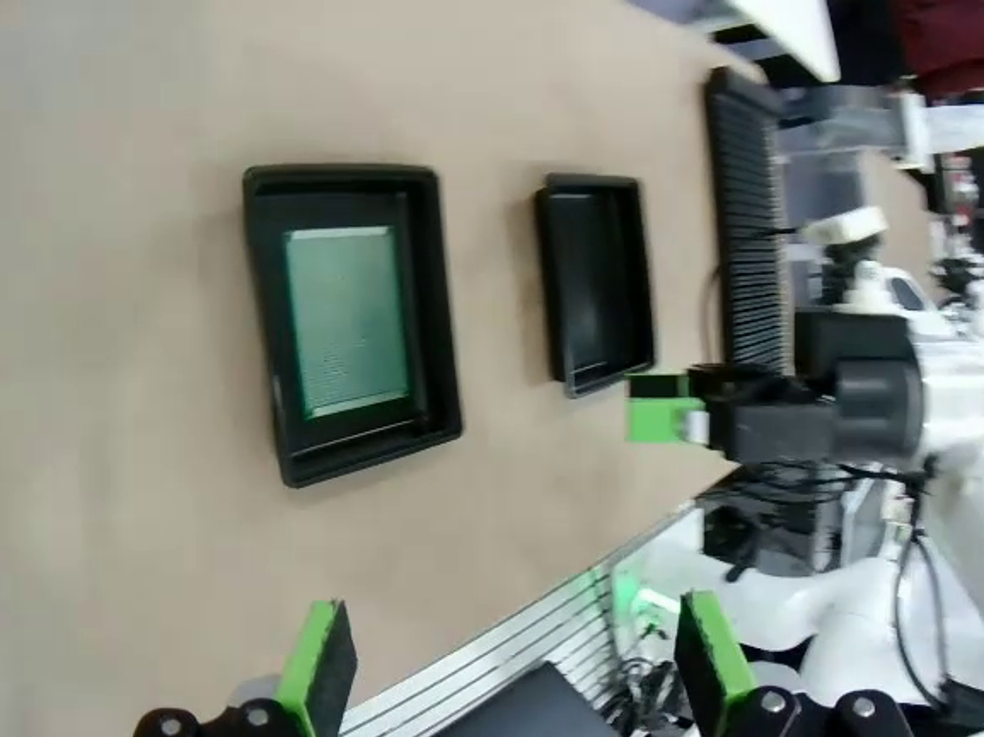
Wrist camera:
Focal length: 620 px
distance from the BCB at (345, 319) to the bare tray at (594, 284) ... 26.8 centimetres
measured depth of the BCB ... 40.0 centimetres
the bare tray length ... 19.7 centimetres
